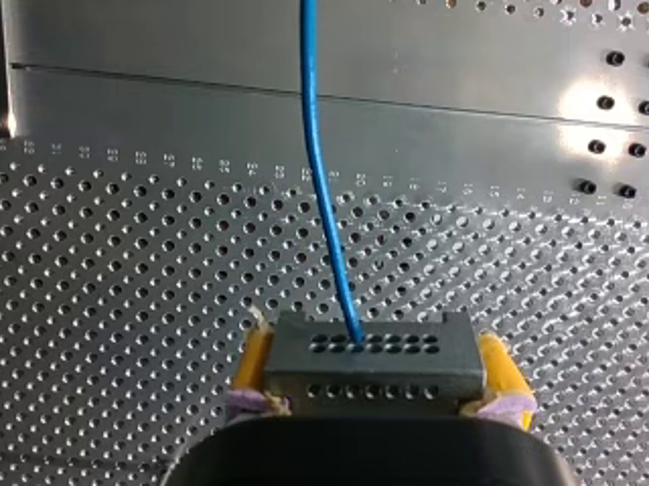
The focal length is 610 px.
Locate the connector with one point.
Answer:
[372,353]

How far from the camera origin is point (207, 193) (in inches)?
18.05

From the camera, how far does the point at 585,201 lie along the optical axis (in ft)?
1.453

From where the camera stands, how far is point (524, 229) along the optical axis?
1.483 feet

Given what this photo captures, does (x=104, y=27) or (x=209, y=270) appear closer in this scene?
(x=104, y=27)

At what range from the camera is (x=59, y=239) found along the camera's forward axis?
0.477m

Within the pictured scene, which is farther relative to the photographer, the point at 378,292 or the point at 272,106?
the point at 378,292

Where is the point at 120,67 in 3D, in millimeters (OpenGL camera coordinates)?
(-140, 121, -437)

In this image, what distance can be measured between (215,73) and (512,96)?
207 millimetres

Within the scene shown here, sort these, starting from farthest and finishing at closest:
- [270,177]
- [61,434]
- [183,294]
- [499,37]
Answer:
1. [61,434]
2. [183,294]
3. [270,177]
4. [499,37]

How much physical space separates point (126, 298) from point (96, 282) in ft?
0.083

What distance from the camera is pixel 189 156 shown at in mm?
452

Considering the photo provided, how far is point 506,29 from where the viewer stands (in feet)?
1.357

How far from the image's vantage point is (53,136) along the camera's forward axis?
0.454 m

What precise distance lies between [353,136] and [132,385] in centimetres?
27.0

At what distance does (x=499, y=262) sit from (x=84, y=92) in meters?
0.325

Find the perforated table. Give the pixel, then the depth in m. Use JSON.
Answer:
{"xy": [88, 252], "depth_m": 0.477}

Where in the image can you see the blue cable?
(315, 152)

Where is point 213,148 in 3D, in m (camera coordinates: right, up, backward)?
(-0.079, 0.068, -0.449)

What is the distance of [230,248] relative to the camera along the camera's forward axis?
1.541 feet
